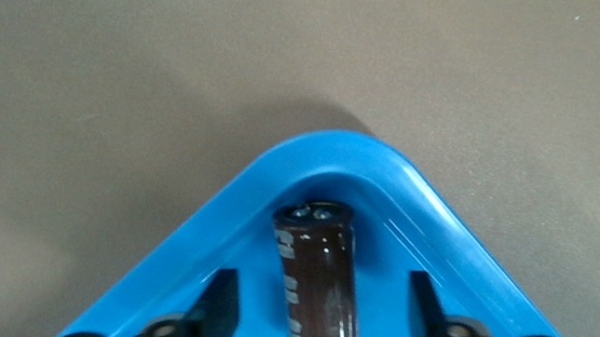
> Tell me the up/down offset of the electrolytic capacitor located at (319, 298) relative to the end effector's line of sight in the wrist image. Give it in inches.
0.5 in up.
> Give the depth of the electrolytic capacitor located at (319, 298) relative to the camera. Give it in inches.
5.5 in or so.
